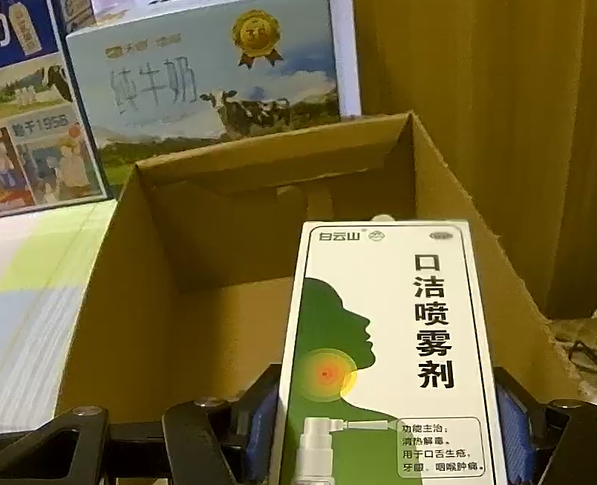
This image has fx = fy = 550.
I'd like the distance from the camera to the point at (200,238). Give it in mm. 440 mm
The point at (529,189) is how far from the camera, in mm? 774 mm
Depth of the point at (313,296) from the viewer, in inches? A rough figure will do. 6 in
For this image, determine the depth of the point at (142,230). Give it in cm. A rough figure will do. 39 cm
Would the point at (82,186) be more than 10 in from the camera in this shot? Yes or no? Yes
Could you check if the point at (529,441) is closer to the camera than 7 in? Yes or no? Yes
